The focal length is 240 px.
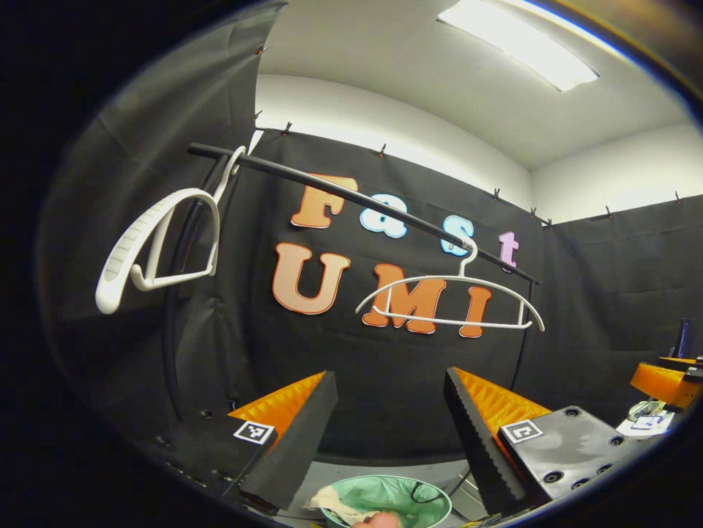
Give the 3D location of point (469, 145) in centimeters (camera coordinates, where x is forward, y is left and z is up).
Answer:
(162.8, -98.2, 120.6)

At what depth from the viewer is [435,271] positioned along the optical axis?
1.009 meters

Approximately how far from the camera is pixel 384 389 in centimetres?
94.5

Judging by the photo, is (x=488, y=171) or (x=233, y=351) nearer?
(x=233, y=351)

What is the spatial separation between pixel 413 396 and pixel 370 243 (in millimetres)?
857

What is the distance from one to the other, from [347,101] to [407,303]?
171.9cm

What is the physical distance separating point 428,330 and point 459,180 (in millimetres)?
920

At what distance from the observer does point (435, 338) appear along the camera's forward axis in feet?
3.180

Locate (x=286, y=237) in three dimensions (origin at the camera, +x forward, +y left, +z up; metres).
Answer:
(1.007, 0.290, 0.133)

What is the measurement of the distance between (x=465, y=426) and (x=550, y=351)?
1368 millimetres

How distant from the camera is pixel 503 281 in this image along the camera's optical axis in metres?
0.983

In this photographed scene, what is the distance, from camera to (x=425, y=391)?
942mm

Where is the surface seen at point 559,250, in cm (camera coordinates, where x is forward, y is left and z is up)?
(103.7, -129.1, 10.6)

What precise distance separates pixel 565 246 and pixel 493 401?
61.01 inches

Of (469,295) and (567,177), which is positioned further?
(567,177)

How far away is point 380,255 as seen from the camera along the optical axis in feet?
3.325

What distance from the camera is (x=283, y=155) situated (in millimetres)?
1063

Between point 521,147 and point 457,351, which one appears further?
point 521,147

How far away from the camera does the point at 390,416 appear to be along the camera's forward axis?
927mm

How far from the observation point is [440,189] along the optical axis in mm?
1091

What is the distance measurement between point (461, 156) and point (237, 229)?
1.737 metres
